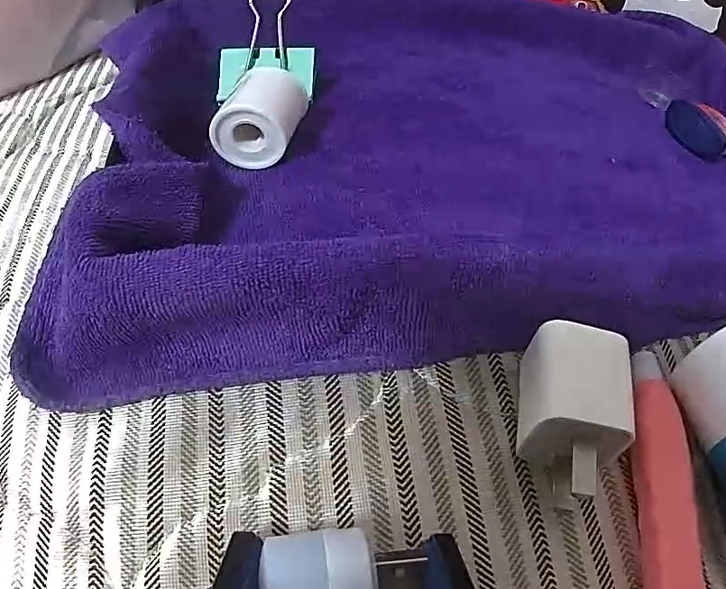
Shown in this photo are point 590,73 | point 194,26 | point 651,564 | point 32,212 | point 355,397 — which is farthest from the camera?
point 590,73

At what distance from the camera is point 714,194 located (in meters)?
0.224

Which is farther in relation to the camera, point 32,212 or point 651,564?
point 32,212

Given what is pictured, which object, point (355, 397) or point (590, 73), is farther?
point (590, 73)

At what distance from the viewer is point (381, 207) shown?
18.8 cm

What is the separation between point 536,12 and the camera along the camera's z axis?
0.910 ft

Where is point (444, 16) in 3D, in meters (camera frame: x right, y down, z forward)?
(0.044, -0.154, 0.273)

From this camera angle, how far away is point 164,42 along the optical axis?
0.218m

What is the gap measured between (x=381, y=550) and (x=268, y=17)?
252 millimetres

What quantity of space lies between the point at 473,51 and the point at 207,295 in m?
0.226

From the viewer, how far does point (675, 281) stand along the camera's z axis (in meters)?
0.143

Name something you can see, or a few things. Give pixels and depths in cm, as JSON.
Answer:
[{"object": "small white USB plug", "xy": [319, 585], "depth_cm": 9.3}, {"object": "purple towel", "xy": [441, 215], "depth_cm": 18.8}]

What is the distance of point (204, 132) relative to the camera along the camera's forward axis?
0.210 metres

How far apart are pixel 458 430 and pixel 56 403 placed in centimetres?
10.9

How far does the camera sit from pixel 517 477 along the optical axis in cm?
13.3

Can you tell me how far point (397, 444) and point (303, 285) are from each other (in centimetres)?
4.7

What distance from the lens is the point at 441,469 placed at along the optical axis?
0.133m

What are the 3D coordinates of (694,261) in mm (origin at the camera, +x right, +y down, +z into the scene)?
(95, -14, 140)
